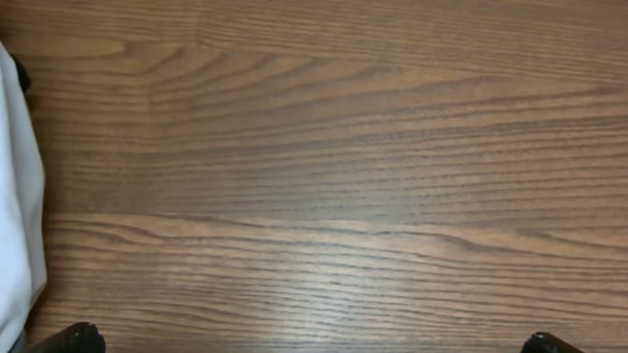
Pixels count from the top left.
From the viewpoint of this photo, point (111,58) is 297 millimetres away.
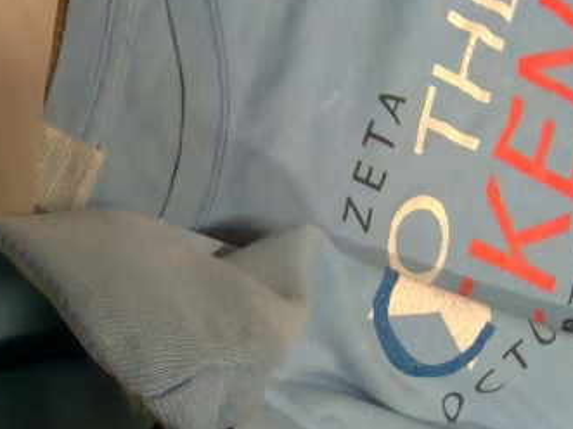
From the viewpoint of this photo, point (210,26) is 179 millimetres away.
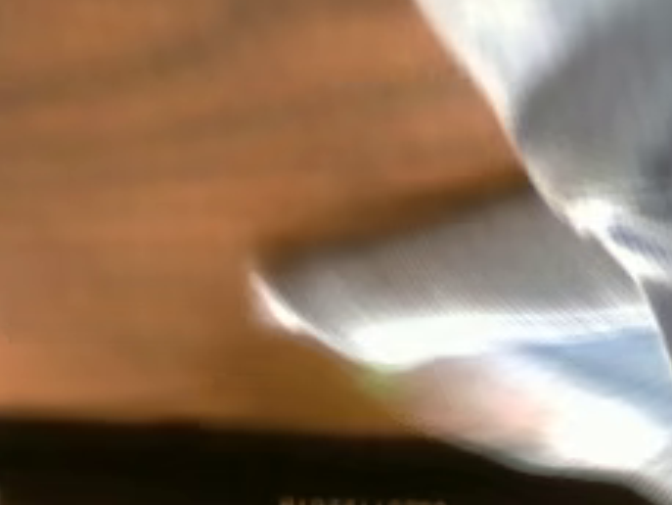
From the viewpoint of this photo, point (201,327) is 190 millimetres away.
